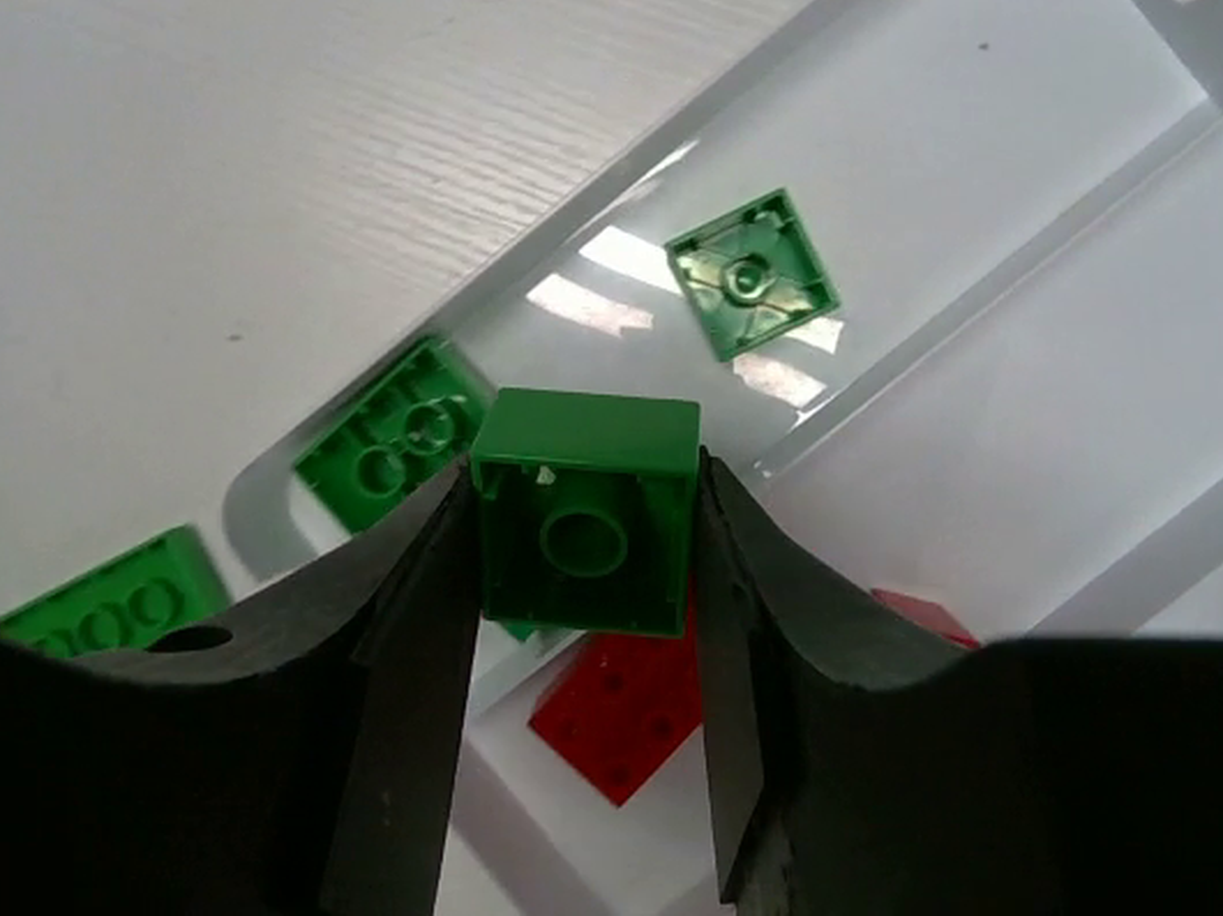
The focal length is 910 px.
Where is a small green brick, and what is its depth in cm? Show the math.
Pixel: (414, 418)
Edge pixels: (322, 502), (469, 372)
Size in pixels = √((469 - 322)² + (502 - 372)²) = 196 px
True size ≈ 4.9 cm
Depth = focal length × true size / size in pixels = 910 × 4.9 / 196 = 22.8 cm
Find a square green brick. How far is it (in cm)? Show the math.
Pixel: (753, 280)
Edge pixels: (694, 304), (810, 247)
Size in pixels = √((810 - 694)² + (304 - 247)²) = 129 px
True size ≈ 3.1 cm
Depth = focal length × true size / size in pixels = 910 × 3.1 / 129 = 21.9 cm
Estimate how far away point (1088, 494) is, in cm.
23.6
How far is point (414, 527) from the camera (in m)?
0.109
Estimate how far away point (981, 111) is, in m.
0.234
